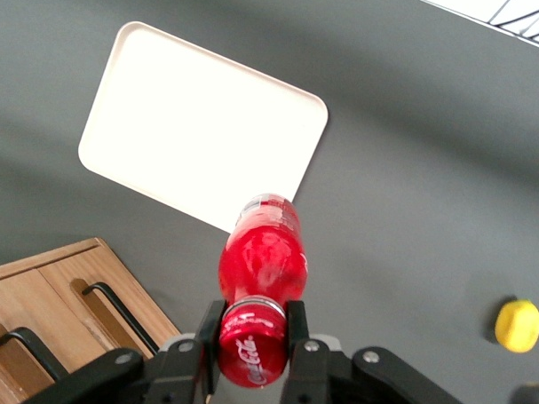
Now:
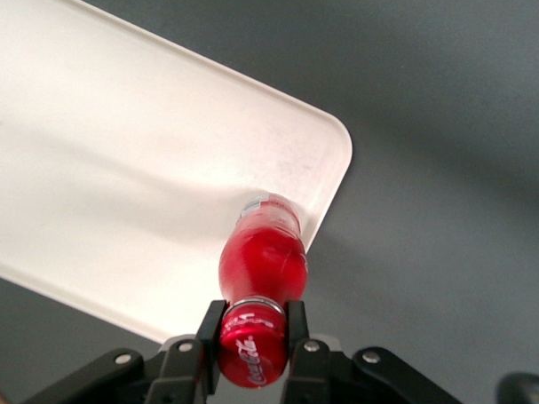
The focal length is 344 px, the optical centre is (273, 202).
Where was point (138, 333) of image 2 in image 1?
[206, 226]
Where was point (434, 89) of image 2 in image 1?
[371, 84]
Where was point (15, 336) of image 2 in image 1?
[138, 228]
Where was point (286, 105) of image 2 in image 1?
[290, 95]
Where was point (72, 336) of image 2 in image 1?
[169, 229]
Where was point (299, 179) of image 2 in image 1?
[298, 135]
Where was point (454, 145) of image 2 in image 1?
[384, 115]
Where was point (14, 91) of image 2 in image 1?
[149, 90]
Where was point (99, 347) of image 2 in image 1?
[184, 235]
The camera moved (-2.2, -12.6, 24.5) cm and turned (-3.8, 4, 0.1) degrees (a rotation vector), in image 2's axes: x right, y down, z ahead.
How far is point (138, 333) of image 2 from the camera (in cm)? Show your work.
Match in image 1: (206, 226)
Lens distortion: small
Without the rotation = (206, 226) rotated by (3.8, -4, -0.1) degrees = (181, 203)
Shift in y = 203 - 333 = -130 px
Pixels from centre = 203 - 202 = 1 px
Depth = (focal length × move down - pixels from centre × move ahead) / shift = (344 × (-12.6) - 1 × 24.5) / (-130) = (-4334.4 - 24.5) / (-130) = -4358.9 / (-130) = 33.5 cm
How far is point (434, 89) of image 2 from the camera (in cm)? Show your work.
Match in image 1: (371, 84)
Lens distortion: small
Without the rotation = (371, 84) rotated by (3.8, -4, -0.1) degrees = (347, 60)
Shift in x = 347 - 434 = -87 px
Pixels from centre = 347 - 273 = 74 px
Depth = (focal length × move right - pixels from centre × move ahead) / shift = (344 × (-2.2) - 74 × 24.5) / (-87) = (-756.8 - 1813) / (-87) = -2569.8 / (-87) = 29.5 cm
